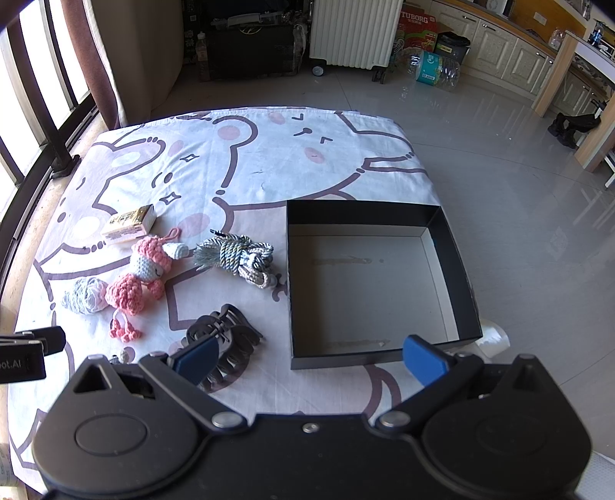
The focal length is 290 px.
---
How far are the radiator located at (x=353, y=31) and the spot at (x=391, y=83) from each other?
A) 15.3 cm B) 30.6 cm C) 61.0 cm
B) 30.6 cm
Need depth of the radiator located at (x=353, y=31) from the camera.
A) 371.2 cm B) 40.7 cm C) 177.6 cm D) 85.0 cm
D) 85.0 cm
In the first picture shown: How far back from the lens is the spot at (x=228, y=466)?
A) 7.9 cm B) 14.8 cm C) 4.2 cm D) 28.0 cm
C) 4.2 cm
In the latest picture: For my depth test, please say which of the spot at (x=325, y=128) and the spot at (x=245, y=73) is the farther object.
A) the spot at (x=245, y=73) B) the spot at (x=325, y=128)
A) the spot at (x=245, y=73)
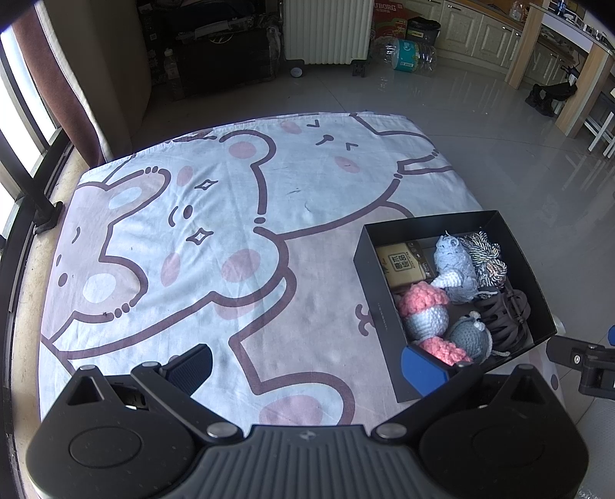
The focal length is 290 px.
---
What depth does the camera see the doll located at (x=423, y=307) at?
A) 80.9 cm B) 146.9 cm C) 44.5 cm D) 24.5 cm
D) 24.5 cm
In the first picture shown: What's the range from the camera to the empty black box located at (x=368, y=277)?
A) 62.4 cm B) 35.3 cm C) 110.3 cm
B) 35.3 cm
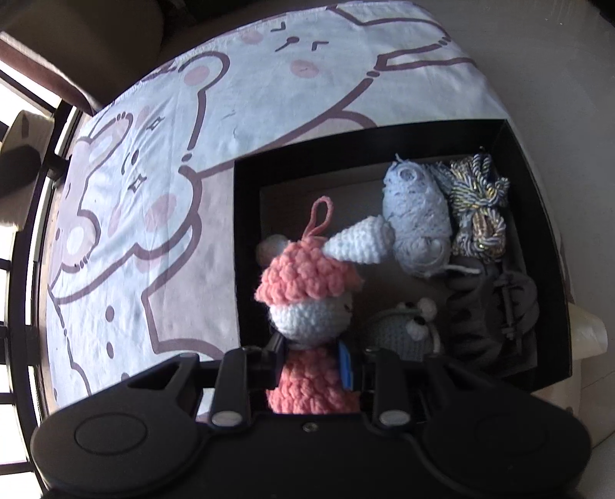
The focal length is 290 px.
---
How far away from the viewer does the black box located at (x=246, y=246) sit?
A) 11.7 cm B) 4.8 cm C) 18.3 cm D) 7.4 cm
C) 18.3 cm
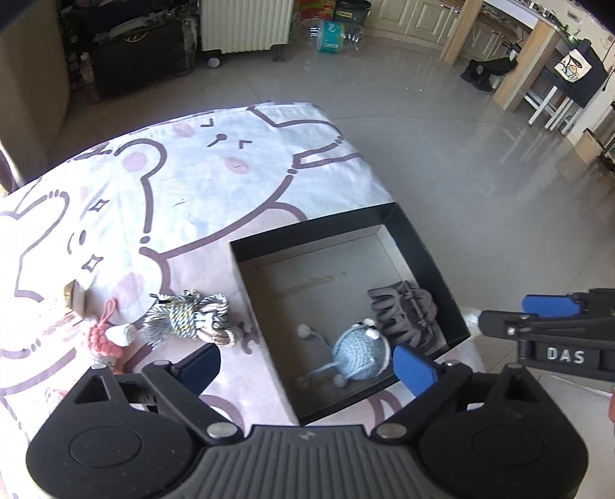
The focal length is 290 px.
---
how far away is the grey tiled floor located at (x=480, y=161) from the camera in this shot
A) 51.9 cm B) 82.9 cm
B) 82.9 cm
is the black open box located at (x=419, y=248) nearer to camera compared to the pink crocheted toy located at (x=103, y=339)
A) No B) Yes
A) No
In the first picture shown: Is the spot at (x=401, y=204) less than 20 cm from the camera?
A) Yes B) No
B) No
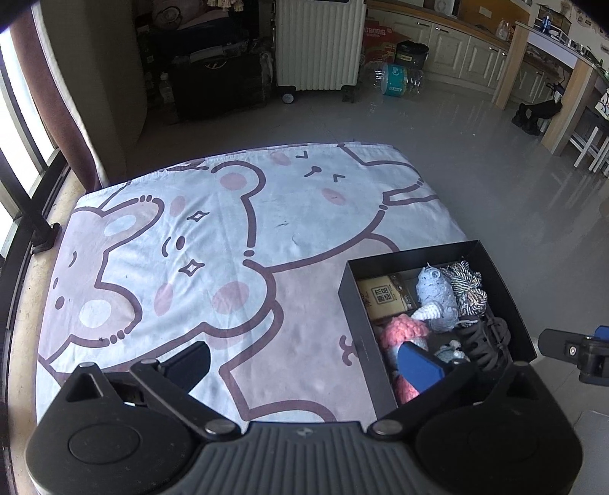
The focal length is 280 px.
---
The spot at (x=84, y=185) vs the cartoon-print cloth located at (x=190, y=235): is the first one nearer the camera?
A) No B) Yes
A) No
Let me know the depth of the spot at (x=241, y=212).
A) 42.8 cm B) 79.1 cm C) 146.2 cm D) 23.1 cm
A) 42.8 cm
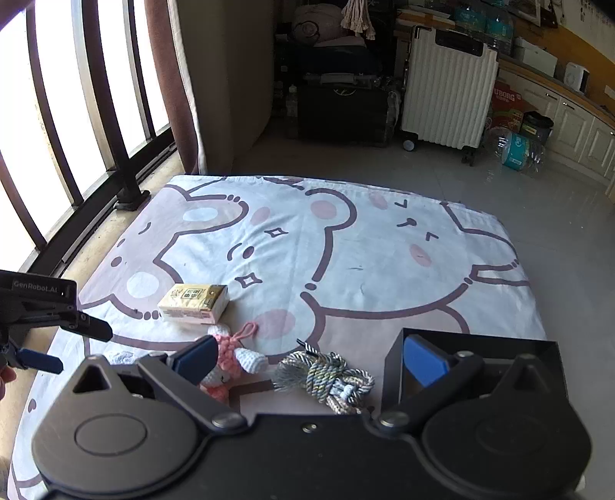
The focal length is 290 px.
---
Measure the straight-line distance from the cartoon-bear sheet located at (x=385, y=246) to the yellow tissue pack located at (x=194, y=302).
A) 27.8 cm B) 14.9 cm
A) 27.8 cm
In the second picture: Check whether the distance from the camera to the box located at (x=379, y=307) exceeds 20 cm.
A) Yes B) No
A) Yes
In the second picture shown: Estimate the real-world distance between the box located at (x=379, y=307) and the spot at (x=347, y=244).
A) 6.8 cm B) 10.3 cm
B) 10.3 cm
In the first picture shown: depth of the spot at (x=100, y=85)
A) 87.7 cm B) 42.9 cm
B) 42.9 cm
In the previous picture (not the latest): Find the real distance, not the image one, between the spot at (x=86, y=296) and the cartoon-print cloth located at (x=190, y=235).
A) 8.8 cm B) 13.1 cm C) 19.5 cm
C) 19.5 cm
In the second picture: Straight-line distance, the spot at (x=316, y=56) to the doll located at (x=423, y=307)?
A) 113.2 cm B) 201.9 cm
A) 113.2 cm
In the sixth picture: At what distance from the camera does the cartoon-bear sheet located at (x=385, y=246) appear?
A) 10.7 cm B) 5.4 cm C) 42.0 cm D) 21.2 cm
C) 42.0 cm
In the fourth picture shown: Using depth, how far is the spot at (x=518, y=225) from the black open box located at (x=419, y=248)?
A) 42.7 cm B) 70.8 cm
B) 70.8 cm
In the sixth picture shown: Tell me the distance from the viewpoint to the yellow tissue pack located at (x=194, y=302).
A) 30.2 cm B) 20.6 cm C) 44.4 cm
A) 30.2 cm
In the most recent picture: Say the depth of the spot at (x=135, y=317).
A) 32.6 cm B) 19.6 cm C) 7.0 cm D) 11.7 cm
A) 32.6 cm
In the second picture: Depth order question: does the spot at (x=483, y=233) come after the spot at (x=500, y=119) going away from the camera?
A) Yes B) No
B) No
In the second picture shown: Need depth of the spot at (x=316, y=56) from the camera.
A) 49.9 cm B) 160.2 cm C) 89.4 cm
C) 89.4 cm
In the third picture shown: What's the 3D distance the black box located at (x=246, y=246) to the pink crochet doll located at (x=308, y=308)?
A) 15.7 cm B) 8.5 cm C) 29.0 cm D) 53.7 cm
B) 8.5 cm
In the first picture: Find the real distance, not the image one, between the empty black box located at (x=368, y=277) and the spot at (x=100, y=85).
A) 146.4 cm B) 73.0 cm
B) 73.0 cm
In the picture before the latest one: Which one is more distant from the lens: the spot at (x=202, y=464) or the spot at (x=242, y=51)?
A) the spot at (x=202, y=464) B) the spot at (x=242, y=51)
B) the spot at (x=242, y=51)
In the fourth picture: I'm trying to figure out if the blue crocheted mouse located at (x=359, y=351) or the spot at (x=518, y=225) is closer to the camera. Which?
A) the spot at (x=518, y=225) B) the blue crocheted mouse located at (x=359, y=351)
B) the blue crocheted mouse located at (x=359, y=351)
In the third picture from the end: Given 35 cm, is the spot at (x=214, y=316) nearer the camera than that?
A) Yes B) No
A) Yes
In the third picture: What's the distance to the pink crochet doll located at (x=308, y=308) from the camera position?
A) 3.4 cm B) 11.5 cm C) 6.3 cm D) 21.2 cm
B) 11.5 cm
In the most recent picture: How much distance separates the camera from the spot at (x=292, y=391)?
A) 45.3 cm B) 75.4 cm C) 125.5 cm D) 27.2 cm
D) 27.2 cm
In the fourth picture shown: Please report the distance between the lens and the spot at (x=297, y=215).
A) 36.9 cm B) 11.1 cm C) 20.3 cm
A) 36.9 cm
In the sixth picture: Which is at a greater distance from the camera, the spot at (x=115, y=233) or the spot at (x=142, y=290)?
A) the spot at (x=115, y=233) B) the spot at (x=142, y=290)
A) the spot at (x=115, y=233)
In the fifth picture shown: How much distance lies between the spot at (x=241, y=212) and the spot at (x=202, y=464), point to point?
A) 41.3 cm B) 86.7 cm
A) 41.3 cm
